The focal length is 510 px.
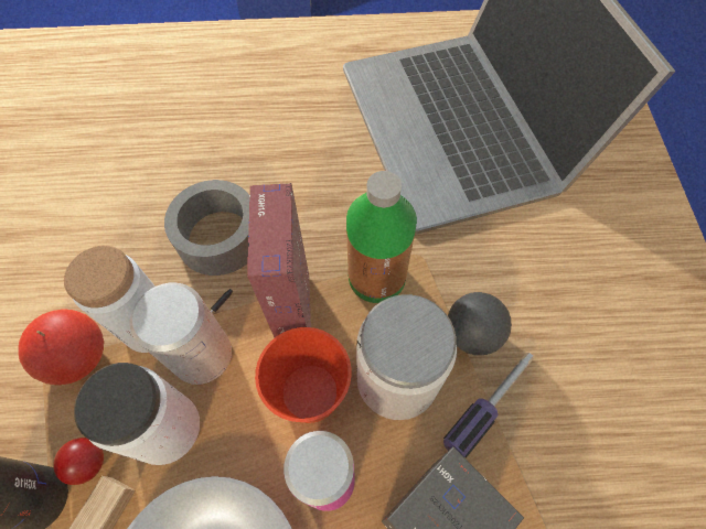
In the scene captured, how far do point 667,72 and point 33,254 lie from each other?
2.383 feet

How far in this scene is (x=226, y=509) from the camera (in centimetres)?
48.4

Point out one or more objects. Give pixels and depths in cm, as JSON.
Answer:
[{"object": "bottle", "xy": [380, 238], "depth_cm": 47.1}, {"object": "jar", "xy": [136, 414], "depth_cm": 40.9}, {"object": "screwdriver", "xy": [481, 414], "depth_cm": 50.7}]

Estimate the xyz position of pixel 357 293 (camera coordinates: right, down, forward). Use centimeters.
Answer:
(0.6, 3.3, 58.8)

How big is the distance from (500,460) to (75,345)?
436 mm

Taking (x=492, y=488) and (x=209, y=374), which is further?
(x=209, y=374)

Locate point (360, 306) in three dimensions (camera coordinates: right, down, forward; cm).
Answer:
(0.8, 4.9, 58.9)

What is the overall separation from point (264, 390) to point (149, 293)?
137mm

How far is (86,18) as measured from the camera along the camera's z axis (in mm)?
2008

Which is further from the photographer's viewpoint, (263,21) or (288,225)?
(263,21)

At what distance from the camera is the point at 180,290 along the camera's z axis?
46.6 centimetres

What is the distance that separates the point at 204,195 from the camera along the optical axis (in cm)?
61.6

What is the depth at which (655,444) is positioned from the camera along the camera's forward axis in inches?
20.44

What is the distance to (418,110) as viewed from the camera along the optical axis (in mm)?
711

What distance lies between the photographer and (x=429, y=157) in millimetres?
674

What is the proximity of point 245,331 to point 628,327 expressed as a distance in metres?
0.43

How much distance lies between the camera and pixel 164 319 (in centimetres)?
45.3

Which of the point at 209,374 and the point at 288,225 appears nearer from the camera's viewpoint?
the point at 288,225
